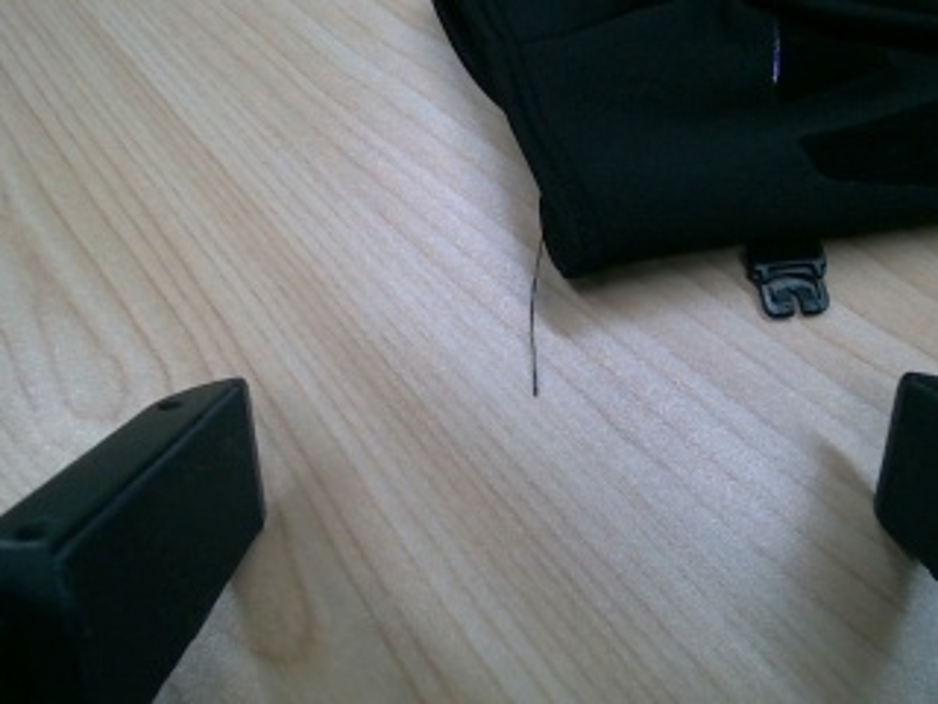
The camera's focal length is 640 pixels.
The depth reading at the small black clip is 115 millimetres.
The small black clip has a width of 12 millimetres.
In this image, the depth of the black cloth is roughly 119 millimetres.
